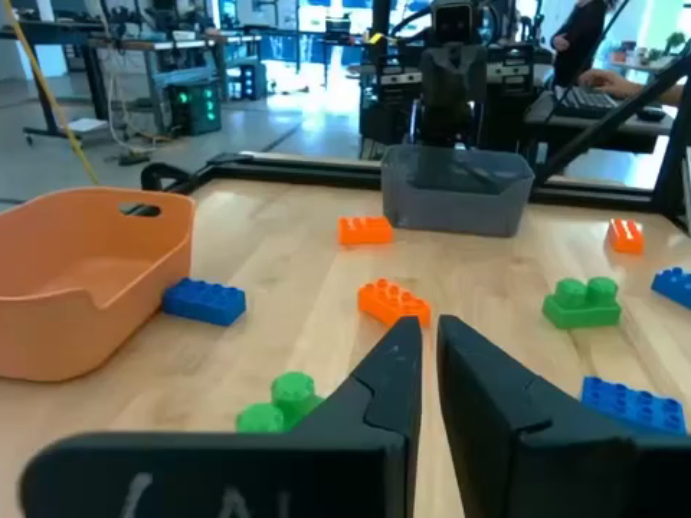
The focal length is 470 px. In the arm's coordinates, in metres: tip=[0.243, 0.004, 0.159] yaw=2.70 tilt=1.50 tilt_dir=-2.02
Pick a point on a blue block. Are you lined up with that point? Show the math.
Blue block: at (649, 412)
Where the gripper would land if lowered vertically: below the image
Error right in the image ≈ 0.170 m
Error up in the image ≈ 0.148 m
Image right, in the arm's axes = (cos(yaw), sin(yaw)) = (cos(2.70), sin(2.70)) = (-0.904, 0.427)
Image up, in the arm's axes = (-sin(yaw), cos(yaw)) = (-0.427, -0.904)
Move = error right × image right + error up × image up = 0.170 × (-0.904, 0.427) + 0.148 × (-0.427, -0.904) = (-0.217, -0.061) m
Target = tip + move = (0.243, 0.004) + (-0.217, -0.061) = (0.026, -0.057) m
Distance to move = √((-0.217)² + (-0.061)²) = 0.225 m
Lined up (within 0.02 m)? 0.225 ≥ 0.02, so no
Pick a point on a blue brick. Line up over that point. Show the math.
Blue brick: at (202, 301)
Where the gripper would land if lowered vertically: below the image
Error right in the image ≈ -0.163 m
Error up in the image ≈ 0.259 m
Image right, in the arm's axes = (cos(yaw), sin(yaw)) = (cos(2.70), sin(2.70)) = (-0.904, 0.427)
Image up, in the arm's axes = (-sin(yaw), cos(yaw)) = (-0.427, -0.904)
Move = error right × image right + error up × image up = -0.163 × (-0.904, 0.427) + 0.259 × (-0.427, -0.904) = (0.037, -0.304) m
Target = tip + move = (0.243, 0.004) + (0.037, -0.304) = (0.280, -0.300) m
Distance to move = √(0.037² + (-0.304)²) = 0.306 m
Lined up before moving (within 0.02 m)? 0.306 ≥ 0.02, so no
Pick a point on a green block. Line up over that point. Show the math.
Green block: at (582, 307)
Where the gripper would land if lowered vertically: below the image
Error right in the image ≈ 0.173 m
Error up in the image ≈ 0.278 m
Image right, in the arm's axes = (cos(yaw), sin(yaw)) = (cos(2.70), sin(2.70)) = (-0.904, 0.427)
Image up, in the arm's axes = (-sin(yaw), cos(yaw)) = (-0.427, -0.904)
Move = error right × image right + error up × image up = 0.173 × (-0.904, 0.427) + 0.278 × (-0.427, -0.904) = (-0.275, -0.177) m
Target = tip + move = (0.243, 0.004) + (-0.275, -0.177) = (-0.032, -0.173) m
Distance to move = √((-0.275)² + (-0.177)²) = 0.327 m
Lined up before moving (within 0.02 m)? 0.327 ≥ 0.02, so no
